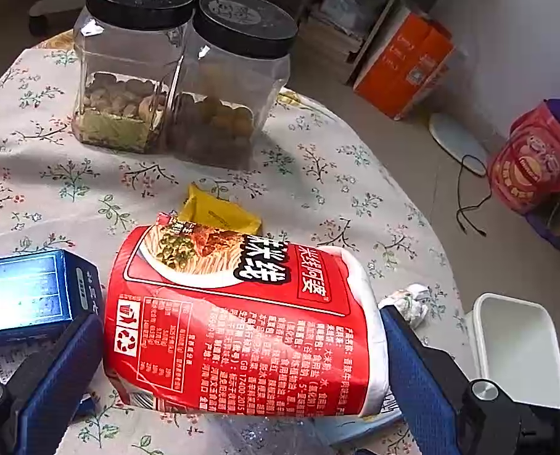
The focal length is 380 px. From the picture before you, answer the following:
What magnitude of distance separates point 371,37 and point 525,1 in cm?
61.5

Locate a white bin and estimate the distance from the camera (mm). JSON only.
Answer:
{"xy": [515, 348], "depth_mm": 526}

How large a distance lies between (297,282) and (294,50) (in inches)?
45.98

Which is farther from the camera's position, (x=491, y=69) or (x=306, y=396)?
(x=491, y=69)

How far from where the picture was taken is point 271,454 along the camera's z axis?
0.832 ft

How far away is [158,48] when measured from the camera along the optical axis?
0.27 meters

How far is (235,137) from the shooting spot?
0.37 metres

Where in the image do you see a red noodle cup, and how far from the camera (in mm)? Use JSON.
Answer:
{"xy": [245, 323], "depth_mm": 104}

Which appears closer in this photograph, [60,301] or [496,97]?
[60,301]

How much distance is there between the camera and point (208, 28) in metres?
0.27

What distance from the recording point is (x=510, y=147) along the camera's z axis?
3.709 ft

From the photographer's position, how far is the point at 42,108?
13.11 inches

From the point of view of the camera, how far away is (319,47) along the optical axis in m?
1.10

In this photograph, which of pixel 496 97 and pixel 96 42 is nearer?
pixel 96 42

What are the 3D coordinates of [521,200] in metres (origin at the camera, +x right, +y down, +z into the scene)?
(0.852, -0.084, 1.137)

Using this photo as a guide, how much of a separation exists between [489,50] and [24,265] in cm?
144.3

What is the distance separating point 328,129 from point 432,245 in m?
0.20

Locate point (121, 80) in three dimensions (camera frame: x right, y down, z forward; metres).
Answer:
(-0.132, -0.124, 0.282)

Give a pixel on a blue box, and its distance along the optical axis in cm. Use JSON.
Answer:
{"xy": [4, 299], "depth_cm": 18.8}

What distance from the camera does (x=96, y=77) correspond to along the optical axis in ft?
0.90
